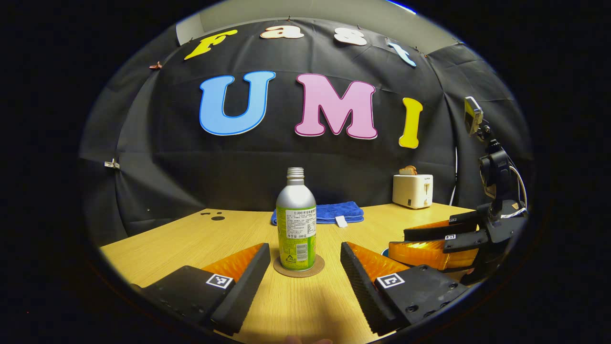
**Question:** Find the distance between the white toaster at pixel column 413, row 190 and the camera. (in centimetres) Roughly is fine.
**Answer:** 61 centimetres

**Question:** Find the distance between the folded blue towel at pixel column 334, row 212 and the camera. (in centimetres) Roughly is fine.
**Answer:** 54 centimetres

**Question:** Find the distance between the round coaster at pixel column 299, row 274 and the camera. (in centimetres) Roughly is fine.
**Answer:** 22 centimetres

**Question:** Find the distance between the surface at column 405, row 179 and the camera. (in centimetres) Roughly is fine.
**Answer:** 65 centimetres

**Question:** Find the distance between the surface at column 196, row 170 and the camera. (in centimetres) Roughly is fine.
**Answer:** 51 centimetres

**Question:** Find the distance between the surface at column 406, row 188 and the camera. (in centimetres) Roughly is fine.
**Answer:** 64 centimetres

